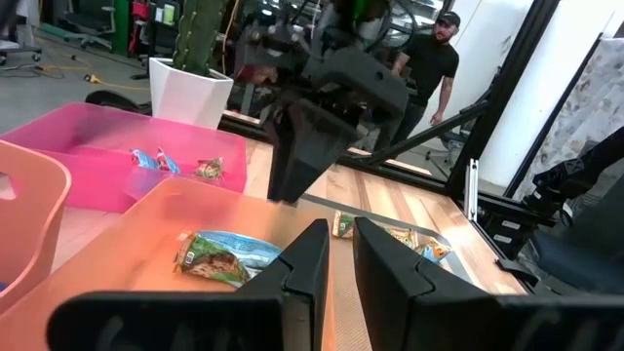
estimated depth of the point at (384,211)	0.60 metres
measured depth of the point at (551,122)	2.84 metres
estimated depth of the point at (60,31)	5.15 metres
the point at (491,70) camera depth	4.10 metres
depth at the point at (174,84)	0.53 metres
